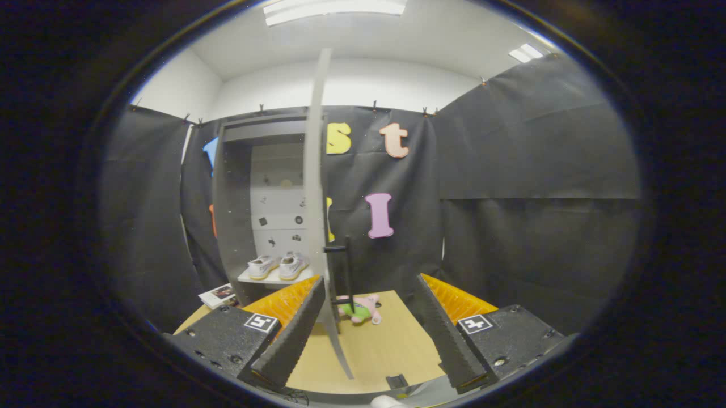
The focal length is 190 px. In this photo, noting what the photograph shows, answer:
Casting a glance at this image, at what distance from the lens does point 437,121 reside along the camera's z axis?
1117mm

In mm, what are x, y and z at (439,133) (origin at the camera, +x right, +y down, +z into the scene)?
(499, -624, 1123)

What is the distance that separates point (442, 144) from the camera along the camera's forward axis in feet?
3.660

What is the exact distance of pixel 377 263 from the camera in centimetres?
117.9

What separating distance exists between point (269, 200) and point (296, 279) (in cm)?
43.2

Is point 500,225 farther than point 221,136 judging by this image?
Yes

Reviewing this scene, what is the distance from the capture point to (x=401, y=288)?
1228 mm

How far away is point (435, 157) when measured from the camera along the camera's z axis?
47.14 inches

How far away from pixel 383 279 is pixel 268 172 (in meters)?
1.031

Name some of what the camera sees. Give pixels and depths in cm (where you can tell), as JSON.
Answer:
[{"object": "black bar handle", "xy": [346, 272]}, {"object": "cabinet door", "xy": [315, 187]}, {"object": "light wooden table", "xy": [376, 345], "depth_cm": 53.4}, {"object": "grey shoe cabinet", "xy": [233, 216], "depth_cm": 57.8}, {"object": "booklet", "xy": [218, 295]}]

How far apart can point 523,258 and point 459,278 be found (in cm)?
51.8

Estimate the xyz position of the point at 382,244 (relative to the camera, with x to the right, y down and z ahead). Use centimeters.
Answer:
(8.8, 24.3, 117.0)

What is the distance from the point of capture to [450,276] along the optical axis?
1.143 meters

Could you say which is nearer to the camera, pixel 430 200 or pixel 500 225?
pixel 500 225

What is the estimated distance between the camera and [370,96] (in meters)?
1.099

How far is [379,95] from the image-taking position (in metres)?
1.109

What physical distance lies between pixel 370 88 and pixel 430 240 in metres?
1.349

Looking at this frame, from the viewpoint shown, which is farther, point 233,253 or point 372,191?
point 372,191
